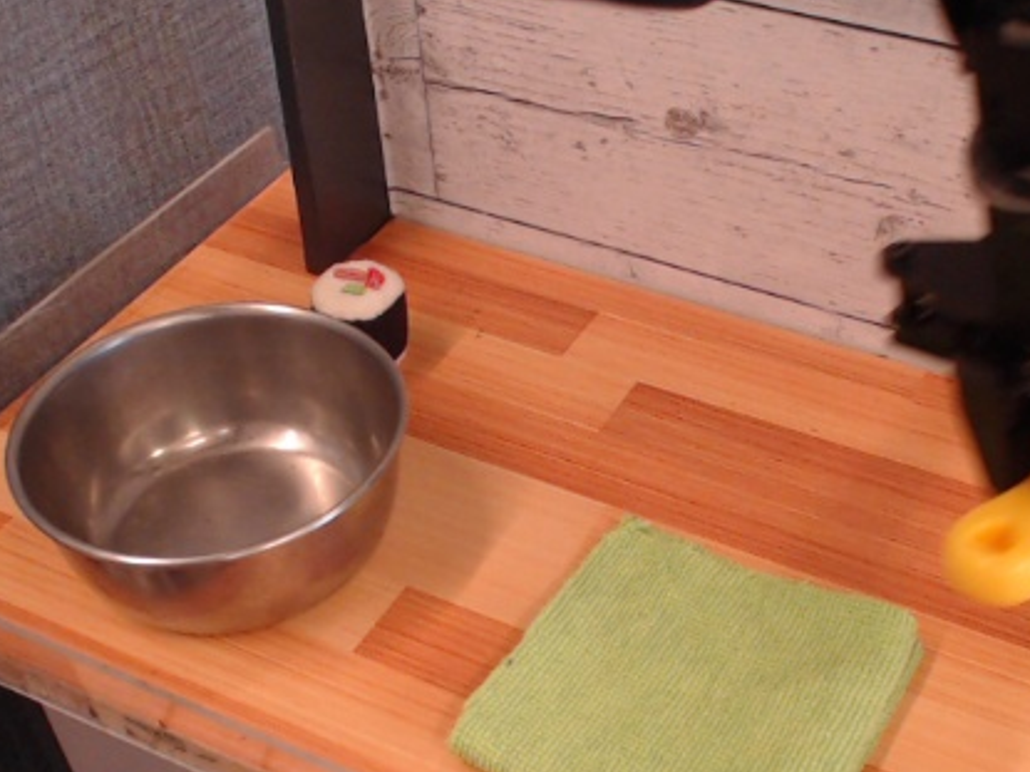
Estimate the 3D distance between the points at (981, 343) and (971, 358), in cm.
0.5
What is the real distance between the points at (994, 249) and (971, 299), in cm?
2.3
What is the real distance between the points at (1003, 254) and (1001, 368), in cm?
3.8
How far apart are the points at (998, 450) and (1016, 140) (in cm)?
9.6
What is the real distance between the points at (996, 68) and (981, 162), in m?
0.024
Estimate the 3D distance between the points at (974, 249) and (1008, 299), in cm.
3.0
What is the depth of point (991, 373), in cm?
36.7
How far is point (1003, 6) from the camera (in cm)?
29.5
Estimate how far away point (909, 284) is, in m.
0.381
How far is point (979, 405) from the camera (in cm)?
37.6
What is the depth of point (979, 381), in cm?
36.9
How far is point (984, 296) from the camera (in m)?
0.359
